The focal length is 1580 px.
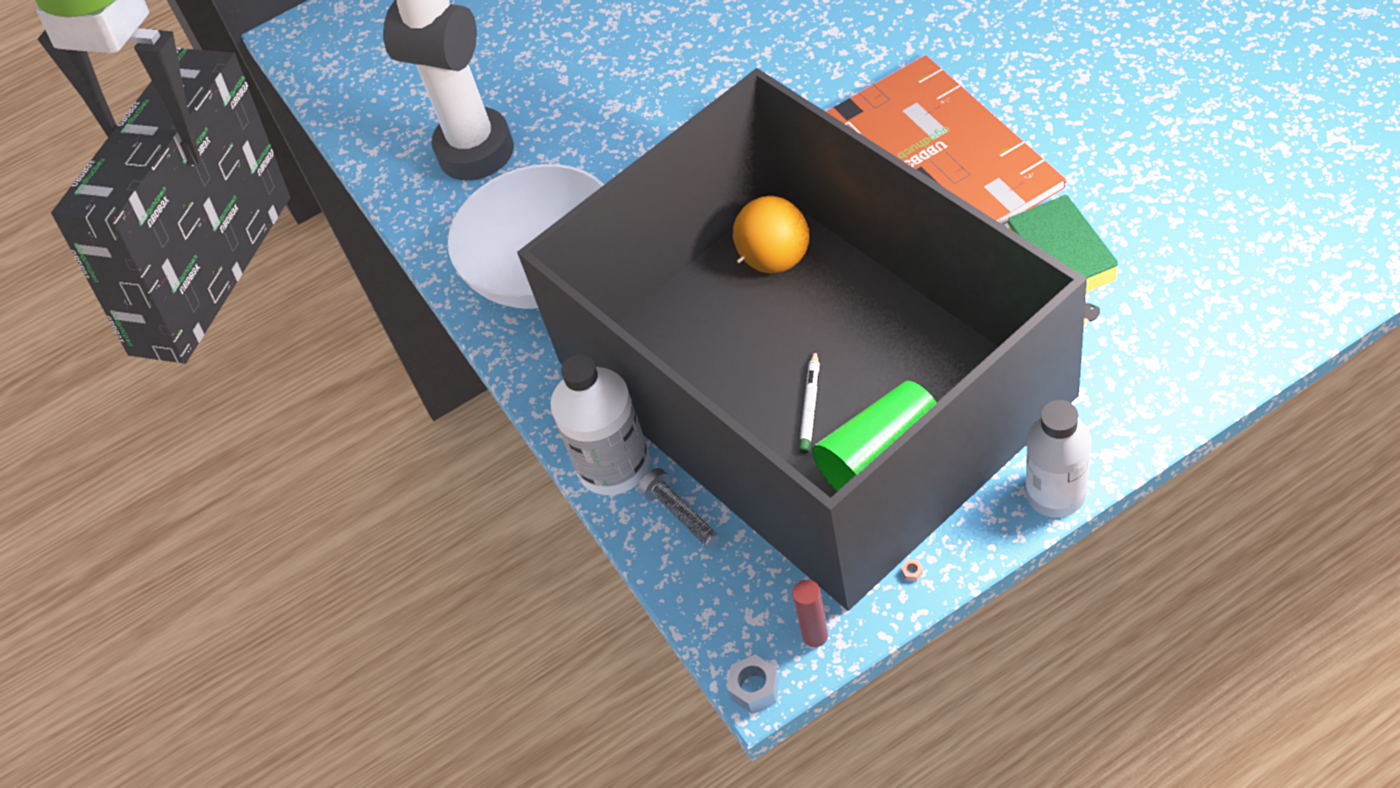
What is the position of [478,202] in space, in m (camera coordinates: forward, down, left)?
(1.624, -0.197, 0.228)

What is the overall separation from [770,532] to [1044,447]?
0.811 ft

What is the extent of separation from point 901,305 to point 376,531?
1234 millimetres

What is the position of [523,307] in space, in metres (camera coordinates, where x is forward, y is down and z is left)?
(1.558, -0.086, 0.175)

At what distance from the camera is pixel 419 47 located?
5.169ft

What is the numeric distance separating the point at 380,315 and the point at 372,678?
54.2 cm

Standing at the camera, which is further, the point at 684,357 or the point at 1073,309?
the point at 684,357

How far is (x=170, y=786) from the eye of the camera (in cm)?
229.0

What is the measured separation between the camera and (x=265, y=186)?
137.7cm

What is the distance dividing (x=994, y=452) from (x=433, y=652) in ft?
4.006

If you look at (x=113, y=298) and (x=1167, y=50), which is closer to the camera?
(x=113, y=298)

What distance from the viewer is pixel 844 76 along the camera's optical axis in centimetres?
172.3

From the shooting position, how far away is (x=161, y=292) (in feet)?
4.087

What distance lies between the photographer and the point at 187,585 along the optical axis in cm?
248.8

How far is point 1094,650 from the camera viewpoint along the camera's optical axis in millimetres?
2188

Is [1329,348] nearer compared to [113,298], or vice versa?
[113,298]

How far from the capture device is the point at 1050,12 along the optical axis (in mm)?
1730
